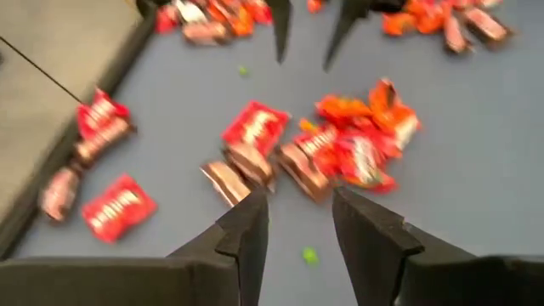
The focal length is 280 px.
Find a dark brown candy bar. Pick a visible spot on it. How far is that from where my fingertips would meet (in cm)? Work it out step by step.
Where the fingertips would meet: pixel (299, 203), depth ≈ 11.0 cm
Dark brown candy bar: pixel (229, 185), depth ≈ 34.3 cm
Forward = object depth − fingertip depth = 34.3 − 11.0 = 23.3 cm
Right of the fingertips ≈ -6.5 cm
Down from the fingertips ≈ 1.8 cm
Total distance = √(forward² + right² + down²) = √(23.3² + (-6.5)² + 1.8²) = 24.3 cm
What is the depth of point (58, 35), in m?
2.20
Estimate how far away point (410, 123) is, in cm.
35.8
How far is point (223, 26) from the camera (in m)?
0.51
